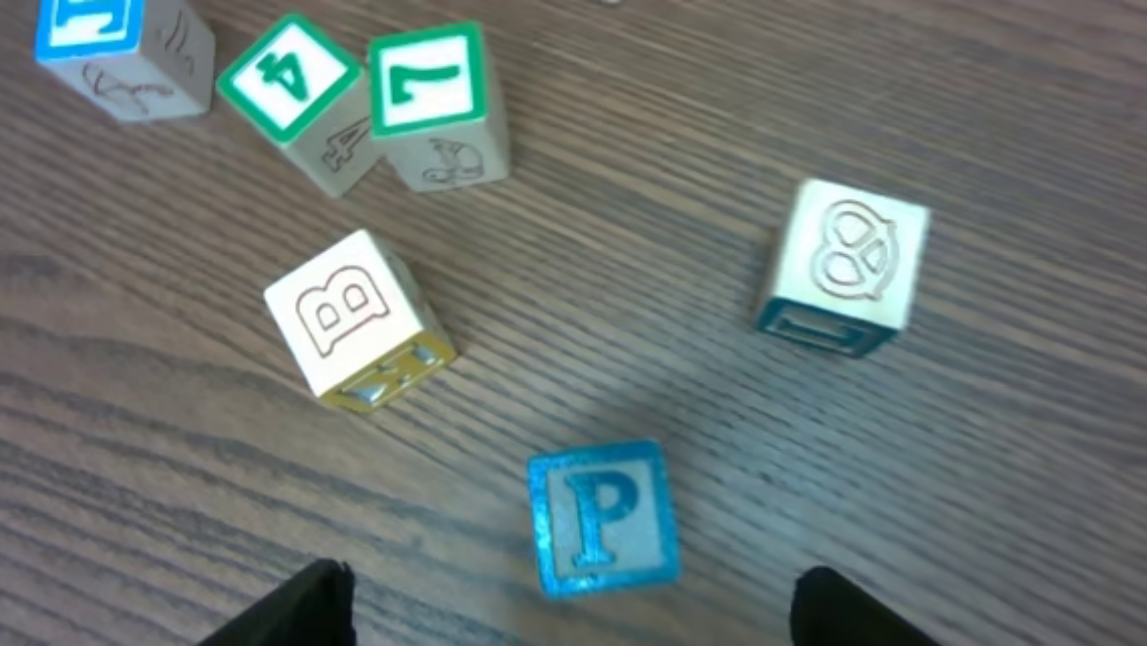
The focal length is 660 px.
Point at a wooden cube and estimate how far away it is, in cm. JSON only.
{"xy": [367, 341], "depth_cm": 14.8}
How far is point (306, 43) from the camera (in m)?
0.168
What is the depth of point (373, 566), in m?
0.168
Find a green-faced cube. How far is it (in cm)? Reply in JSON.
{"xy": [296, 83], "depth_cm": 16.5}
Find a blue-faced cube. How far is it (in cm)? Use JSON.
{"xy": [600, 486], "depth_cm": 13.7}
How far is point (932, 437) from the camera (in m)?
0.164
